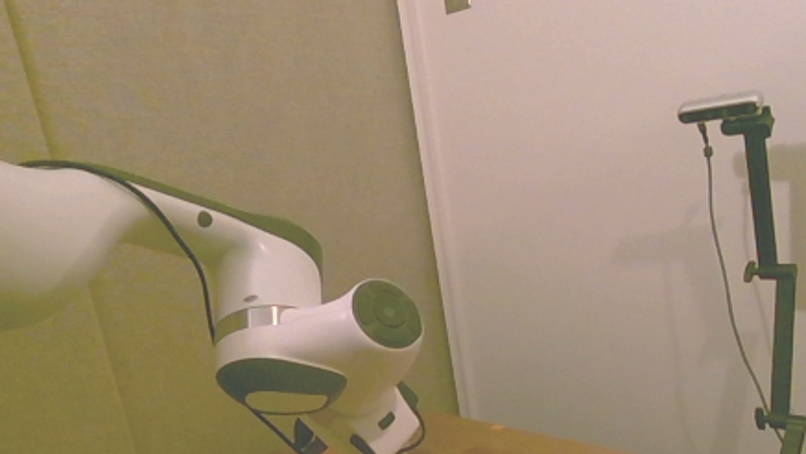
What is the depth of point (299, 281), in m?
0.645
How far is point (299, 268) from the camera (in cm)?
65.3
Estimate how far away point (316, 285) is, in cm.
66.6
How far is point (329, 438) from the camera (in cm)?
79.6
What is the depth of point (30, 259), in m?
0.442
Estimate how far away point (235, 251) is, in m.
0.641
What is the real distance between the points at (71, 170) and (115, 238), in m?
0.055
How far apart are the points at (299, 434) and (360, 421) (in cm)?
16.6
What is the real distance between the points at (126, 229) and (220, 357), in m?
0.129
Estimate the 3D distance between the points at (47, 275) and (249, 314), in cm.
17.7
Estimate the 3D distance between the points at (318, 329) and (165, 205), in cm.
15.5
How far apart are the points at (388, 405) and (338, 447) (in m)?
0.096
